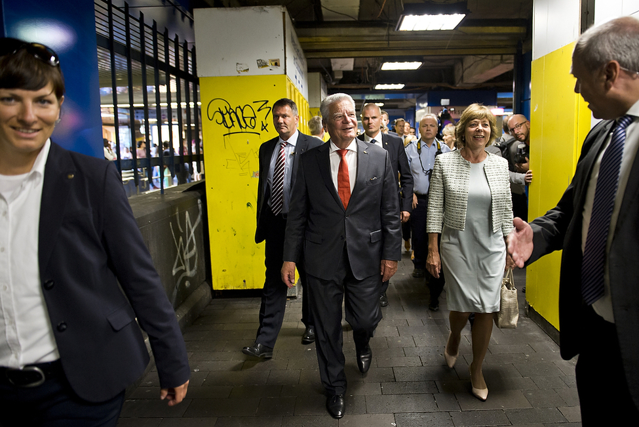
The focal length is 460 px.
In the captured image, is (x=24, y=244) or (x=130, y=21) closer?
(x=24, y=244)

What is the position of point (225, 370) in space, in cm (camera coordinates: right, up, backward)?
(-74, -124, -368)

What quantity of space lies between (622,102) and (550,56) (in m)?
2.86

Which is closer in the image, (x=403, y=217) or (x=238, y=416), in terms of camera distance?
(x=238, y=416)

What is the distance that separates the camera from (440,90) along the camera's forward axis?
57.7 feet

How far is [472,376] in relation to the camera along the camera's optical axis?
10.6ft

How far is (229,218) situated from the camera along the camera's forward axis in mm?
5293

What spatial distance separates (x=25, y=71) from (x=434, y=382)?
10.3 feet

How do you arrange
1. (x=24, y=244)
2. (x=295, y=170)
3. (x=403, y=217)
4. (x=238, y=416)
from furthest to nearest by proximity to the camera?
(x=403, y=217) → (x=295, y=170) → (x=238, y=416) → (x=24, y=244)

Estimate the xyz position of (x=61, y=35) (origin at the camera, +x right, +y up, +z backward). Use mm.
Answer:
(-1486, 1025, -2674)

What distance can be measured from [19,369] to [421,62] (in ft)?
37.1

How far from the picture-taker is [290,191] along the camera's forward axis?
3.96m

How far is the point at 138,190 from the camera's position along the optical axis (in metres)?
4.85

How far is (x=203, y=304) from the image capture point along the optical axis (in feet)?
16.9

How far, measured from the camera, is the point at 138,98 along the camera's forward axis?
960 cm

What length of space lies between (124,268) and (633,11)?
11.0 feet

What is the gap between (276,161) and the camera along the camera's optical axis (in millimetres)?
4027

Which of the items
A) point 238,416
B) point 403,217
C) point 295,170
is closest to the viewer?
point 238,416

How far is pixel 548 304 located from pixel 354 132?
8.22 ft

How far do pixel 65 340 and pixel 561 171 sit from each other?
3.75m

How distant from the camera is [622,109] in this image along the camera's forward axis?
1.53 m

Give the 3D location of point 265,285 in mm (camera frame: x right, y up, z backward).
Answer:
(-457, -613, -3943)

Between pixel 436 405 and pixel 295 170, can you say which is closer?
pixel 436 405
